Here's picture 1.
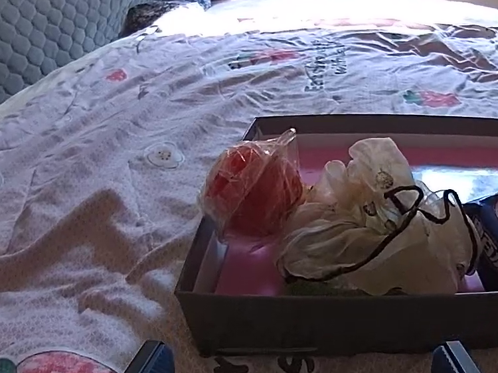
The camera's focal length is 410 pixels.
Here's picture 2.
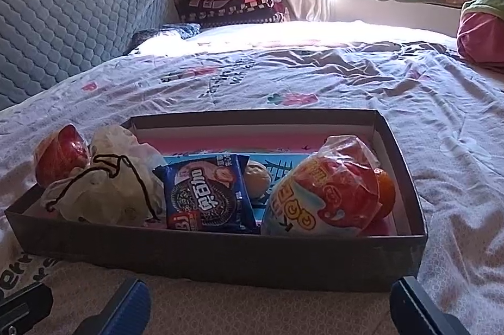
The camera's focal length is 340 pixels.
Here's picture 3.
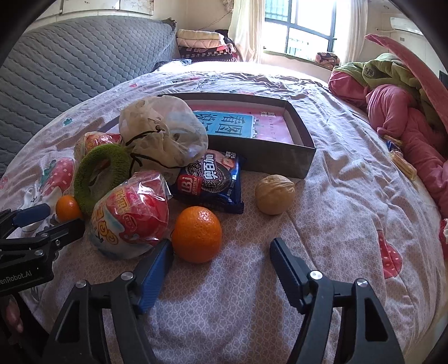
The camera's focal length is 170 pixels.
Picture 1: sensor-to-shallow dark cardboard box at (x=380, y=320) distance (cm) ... 16.9
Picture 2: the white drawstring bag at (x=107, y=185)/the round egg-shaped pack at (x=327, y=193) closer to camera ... round egg-shaped pack
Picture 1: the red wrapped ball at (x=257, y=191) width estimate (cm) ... 4.9
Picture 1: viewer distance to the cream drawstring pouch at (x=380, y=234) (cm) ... 16.6
